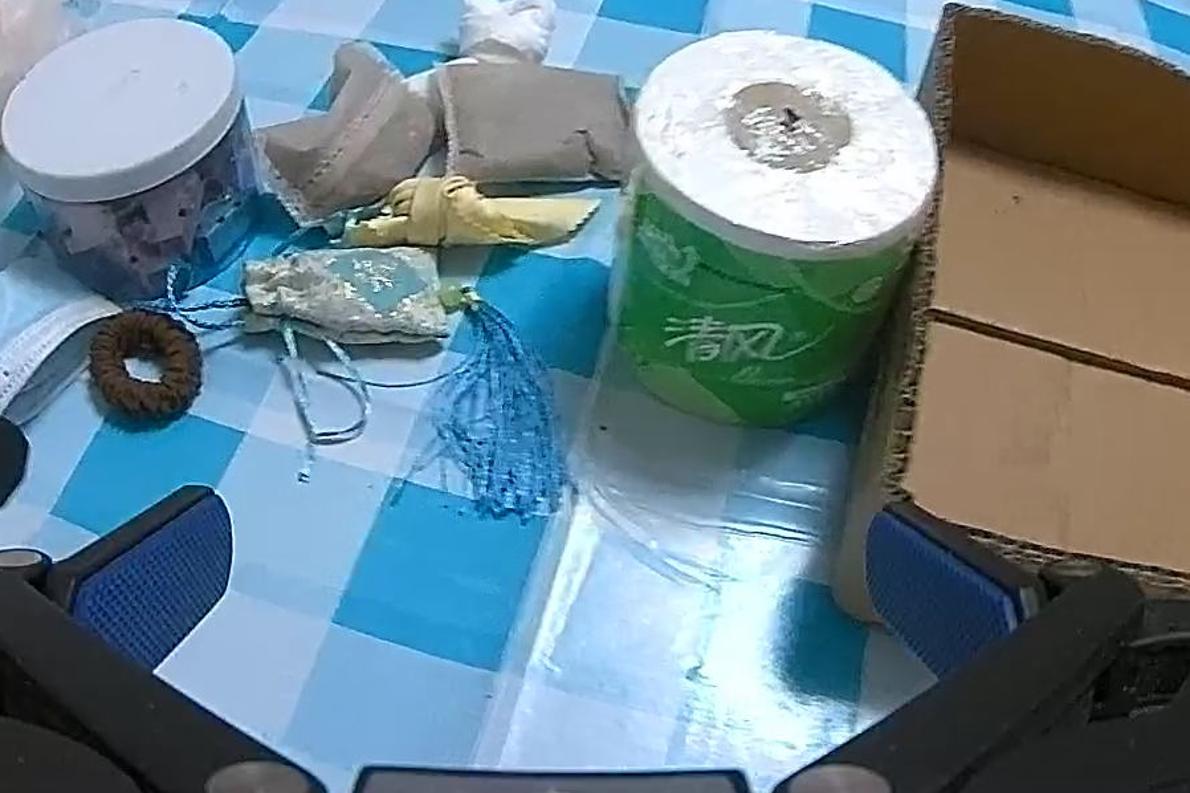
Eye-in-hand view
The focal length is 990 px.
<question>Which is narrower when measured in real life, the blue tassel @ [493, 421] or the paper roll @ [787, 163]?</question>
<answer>The blue tassel.</answer>
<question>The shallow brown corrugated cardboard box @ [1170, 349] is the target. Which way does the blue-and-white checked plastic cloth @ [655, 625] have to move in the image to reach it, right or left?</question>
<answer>Right.</answer>
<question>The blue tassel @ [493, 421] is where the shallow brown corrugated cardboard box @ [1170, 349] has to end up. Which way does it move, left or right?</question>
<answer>Left.</answer>
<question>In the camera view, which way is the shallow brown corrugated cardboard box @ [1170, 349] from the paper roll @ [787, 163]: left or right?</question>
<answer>Right.</answer>
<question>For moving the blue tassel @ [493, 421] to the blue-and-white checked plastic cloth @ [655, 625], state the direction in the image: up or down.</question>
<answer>Down.</answer>
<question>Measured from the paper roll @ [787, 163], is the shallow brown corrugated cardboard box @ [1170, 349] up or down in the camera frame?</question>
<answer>Down.</answer>
